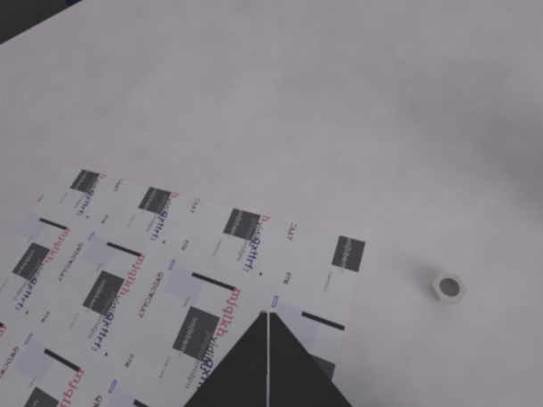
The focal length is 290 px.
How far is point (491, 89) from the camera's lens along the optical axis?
0.23 metres

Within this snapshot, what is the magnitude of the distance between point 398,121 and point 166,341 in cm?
23.9

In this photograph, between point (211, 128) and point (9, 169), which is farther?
point (9, 169)

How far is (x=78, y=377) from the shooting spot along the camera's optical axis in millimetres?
199

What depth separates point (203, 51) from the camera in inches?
13.18

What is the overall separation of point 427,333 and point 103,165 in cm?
29.9

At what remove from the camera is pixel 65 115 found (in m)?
0.33

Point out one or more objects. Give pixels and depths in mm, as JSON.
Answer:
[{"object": "nut", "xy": [454, 283], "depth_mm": 173}]

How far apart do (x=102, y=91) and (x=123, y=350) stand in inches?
11.15

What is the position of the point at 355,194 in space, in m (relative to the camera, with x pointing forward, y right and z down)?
(0.217, 0.062, -0.007)

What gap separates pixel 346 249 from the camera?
20.0 centimetres

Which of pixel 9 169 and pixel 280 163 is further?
pixel 9 169

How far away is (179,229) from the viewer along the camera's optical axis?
235mm

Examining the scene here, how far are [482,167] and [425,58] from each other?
118 mm

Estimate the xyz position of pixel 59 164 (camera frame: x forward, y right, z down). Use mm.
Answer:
(299, -215, -39)

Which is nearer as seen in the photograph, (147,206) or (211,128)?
(147,206)

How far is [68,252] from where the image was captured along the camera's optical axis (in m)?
0.25

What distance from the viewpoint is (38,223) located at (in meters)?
0.27
